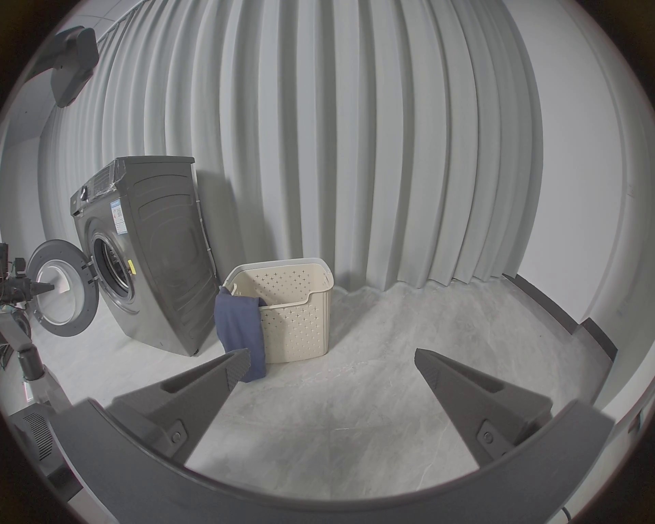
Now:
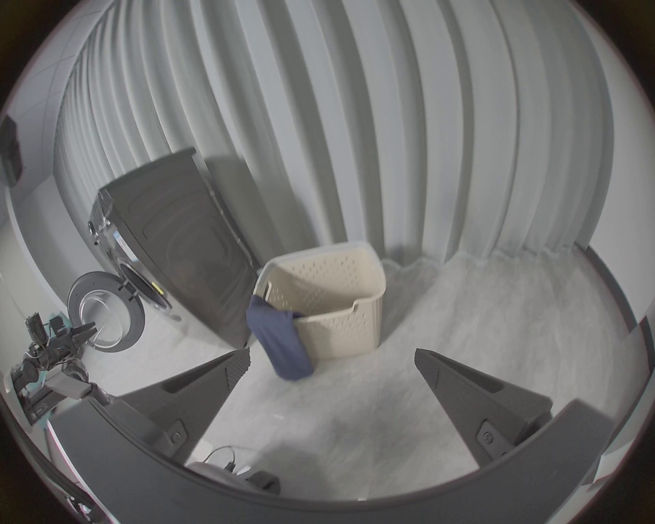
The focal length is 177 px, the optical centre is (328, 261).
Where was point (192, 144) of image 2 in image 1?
[190, 155]
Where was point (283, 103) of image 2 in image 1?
[273, 145]
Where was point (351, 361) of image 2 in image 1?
[302, 365]
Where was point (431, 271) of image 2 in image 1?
[373, 296]
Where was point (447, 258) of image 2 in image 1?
[387, 287]
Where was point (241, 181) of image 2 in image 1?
[221, 199]
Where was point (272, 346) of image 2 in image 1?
[233, 336]
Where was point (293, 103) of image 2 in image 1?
[281, 147]
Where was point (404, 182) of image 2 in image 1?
[353, 220]
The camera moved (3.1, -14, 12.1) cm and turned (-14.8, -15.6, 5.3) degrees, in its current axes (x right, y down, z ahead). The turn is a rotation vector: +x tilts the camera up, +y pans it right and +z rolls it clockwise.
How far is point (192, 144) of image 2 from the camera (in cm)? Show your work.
Same point in image 1: (190, 155)
Lens distortion: too large to triangulate
Depth by eye ≈ 63.5 cm
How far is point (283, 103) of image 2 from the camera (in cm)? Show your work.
Same point in image 1: (273, 145)
Lens distortion: too large to triangulate
Depth by eye ≈ 49.0 cm
